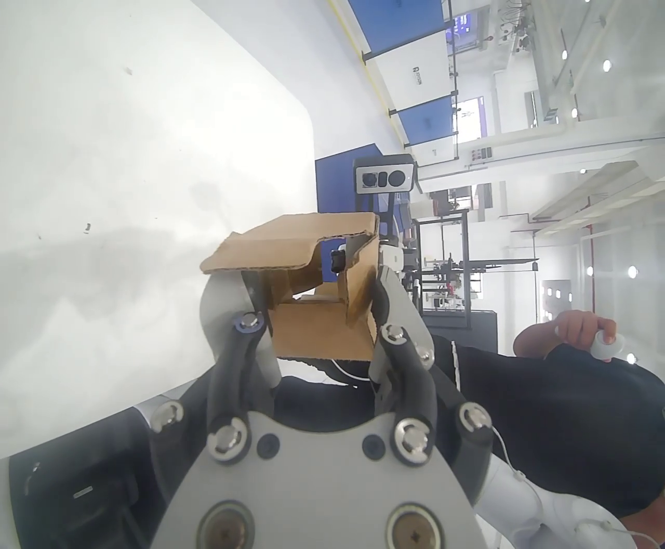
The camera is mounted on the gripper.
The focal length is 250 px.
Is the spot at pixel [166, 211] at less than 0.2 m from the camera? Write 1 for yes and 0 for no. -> 0
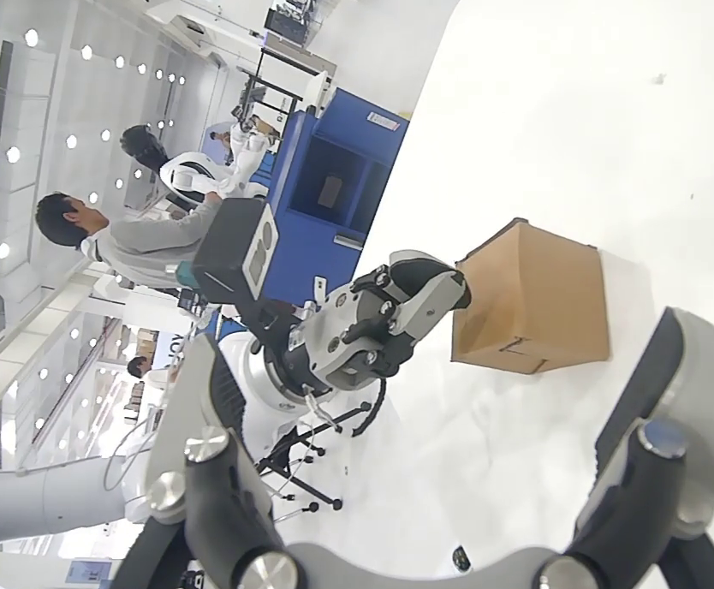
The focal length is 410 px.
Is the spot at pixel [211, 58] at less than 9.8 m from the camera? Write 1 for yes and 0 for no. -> 1
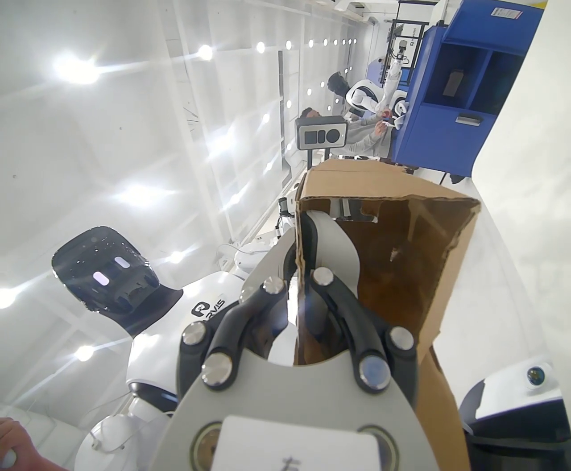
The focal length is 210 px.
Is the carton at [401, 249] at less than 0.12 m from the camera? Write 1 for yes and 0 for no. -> 0
